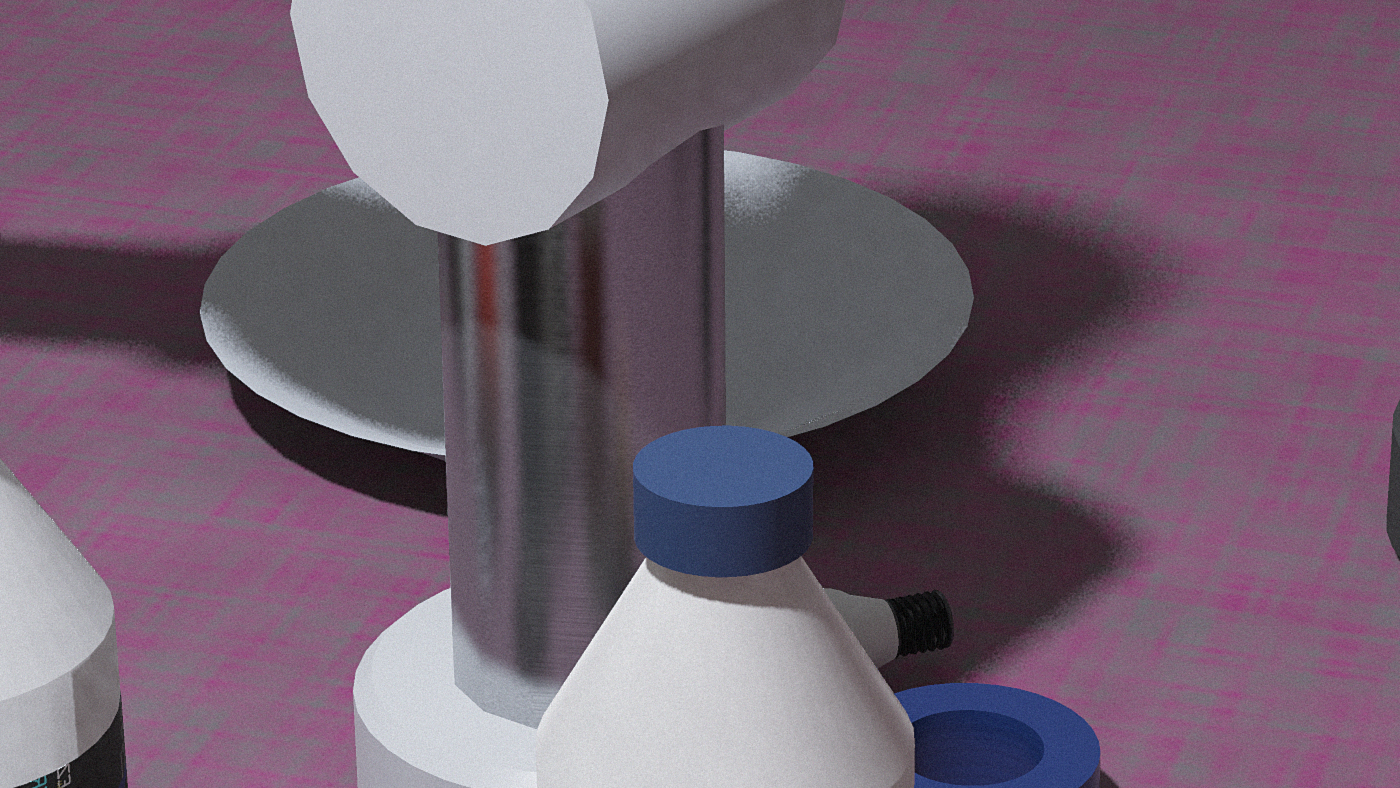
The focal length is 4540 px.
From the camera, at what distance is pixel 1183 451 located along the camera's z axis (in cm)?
113.9

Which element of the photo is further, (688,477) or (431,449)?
(431,449)

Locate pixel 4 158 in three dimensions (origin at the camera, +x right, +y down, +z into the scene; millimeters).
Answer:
(-202, -68, 1316)

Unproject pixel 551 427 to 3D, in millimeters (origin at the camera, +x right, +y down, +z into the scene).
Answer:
(-30, 7, 916)

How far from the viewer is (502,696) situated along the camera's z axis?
949 mm

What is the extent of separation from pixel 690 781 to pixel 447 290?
0.20m

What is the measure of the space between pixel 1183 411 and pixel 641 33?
1.097 feet

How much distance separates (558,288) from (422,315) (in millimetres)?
307

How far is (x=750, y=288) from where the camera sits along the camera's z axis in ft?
3.99

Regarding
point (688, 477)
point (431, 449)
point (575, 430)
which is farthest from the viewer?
point (431, 449)

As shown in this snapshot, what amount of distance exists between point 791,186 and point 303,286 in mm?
138

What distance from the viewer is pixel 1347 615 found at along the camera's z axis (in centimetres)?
106.1

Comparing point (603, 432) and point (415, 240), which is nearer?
point (603, 432)

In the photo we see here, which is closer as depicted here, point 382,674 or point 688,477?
point 688,477

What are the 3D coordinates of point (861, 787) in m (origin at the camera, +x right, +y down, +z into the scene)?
(0.027, 0.066, 0.756)

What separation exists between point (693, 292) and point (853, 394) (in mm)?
226

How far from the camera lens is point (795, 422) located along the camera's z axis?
1133mm

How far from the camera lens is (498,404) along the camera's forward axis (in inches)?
36.18

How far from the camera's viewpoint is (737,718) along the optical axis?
0.75 metres

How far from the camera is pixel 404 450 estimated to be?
1.14 meters

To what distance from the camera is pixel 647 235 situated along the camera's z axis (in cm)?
90.0

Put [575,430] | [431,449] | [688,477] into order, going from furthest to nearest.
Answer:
[431,449], [575,430], [688,477]

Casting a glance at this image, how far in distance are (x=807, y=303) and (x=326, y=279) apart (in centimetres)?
12.8
